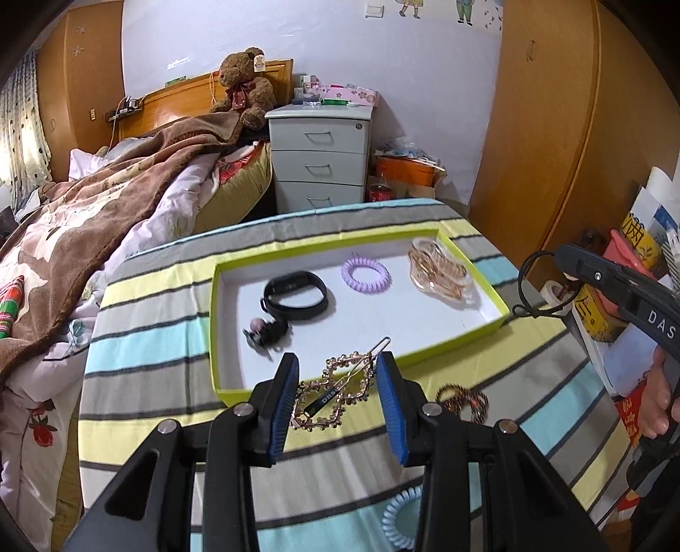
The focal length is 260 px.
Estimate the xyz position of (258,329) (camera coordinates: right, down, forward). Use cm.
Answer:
(-6.8, 3.3, 22.1)

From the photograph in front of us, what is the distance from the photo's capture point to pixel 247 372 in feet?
0.686

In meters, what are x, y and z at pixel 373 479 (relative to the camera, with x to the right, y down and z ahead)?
(0.027, 0.136, 0.154)

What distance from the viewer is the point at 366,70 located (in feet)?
3.159

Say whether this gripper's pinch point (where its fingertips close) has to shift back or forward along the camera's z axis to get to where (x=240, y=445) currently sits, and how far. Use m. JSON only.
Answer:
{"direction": "back", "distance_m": 0.071}

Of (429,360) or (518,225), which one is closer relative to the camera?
(429,360)

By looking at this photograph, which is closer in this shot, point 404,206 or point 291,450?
point 291,450

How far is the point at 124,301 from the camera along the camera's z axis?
0.257 meters

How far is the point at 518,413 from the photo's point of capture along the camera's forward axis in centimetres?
18.1

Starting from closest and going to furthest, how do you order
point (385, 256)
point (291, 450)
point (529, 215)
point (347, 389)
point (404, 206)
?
point (347, 389)
point (291, 450)
point (385, 256)
point (404, 206)
point (529, 215)

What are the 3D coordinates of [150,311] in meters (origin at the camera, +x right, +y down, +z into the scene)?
(-0.216, 0.022, 0.249)

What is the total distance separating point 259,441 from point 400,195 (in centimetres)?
125.1

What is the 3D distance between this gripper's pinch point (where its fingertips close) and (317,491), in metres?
0.110

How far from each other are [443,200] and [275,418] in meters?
1.590

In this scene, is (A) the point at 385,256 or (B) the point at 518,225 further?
(B) the point at 518,225

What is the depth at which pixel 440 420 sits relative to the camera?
0.224 ft

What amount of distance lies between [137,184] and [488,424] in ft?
3.490

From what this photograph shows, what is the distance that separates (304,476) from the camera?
0.155 meters

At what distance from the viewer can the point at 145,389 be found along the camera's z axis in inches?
7.31

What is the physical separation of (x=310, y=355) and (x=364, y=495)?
0.415 feet

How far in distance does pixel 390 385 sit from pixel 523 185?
0.997 metres

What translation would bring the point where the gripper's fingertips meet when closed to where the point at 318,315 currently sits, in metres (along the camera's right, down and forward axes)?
(-0.017, -0.012, 0.123)

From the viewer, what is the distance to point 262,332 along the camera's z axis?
0.219 meters

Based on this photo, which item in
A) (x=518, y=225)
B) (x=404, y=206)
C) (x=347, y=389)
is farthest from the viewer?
(x=518, y=225)

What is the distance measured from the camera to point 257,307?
0.258 m

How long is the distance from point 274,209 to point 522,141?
1117 millimetres

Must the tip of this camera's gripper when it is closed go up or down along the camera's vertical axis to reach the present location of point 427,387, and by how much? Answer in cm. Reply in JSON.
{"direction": "down", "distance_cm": 4.8}
